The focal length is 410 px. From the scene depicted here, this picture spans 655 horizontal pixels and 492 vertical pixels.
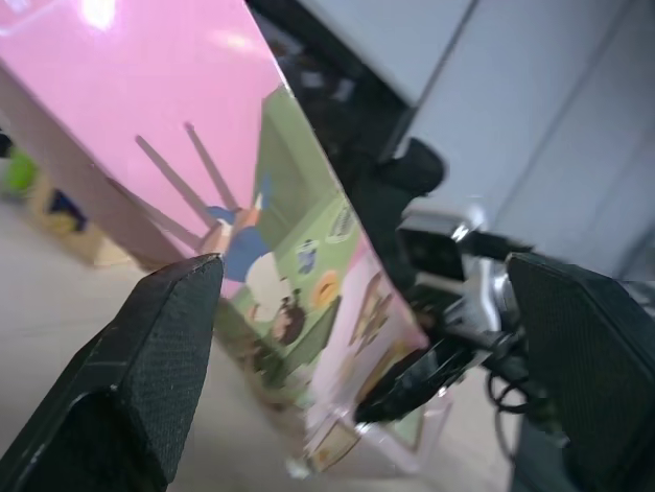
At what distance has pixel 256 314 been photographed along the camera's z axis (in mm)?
131

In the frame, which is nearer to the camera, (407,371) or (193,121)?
(193,121)

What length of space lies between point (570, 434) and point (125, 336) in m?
0.076

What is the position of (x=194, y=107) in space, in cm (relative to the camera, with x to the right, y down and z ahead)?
(-3.5, -3.7, 10.9)

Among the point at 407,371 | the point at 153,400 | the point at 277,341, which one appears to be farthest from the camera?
the point at 407,371

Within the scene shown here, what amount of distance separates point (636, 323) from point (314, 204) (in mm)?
105

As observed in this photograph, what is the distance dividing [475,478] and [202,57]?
44.6cm

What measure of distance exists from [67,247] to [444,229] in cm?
43.8

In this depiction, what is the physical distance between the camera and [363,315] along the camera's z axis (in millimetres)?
191

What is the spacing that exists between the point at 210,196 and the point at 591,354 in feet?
0.308

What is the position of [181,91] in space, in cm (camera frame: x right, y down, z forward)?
(-3.7, -4.0, 10.5)

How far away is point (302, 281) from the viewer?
0.150m

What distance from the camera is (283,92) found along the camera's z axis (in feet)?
0.439

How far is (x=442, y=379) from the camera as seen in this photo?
8.44 inches

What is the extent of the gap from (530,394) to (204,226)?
0.233 meters

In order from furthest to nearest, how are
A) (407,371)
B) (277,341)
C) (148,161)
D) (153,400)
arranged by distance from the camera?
(407,371), (277,341), (148,161), (153,400)

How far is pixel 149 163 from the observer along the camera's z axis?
0.099m

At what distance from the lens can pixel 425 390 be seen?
0.679 feet

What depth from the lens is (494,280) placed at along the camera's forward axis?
224mm

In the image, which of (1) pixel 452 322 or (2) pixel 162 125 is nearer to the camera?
(2) pixel 162 125

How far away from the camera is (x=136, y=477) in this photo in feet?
0.204

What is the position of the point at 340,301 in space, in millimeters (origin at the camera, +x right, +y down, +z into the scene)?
(5, 23, 175)

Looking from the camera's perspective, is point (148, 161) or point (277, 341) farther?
point (277, 341)
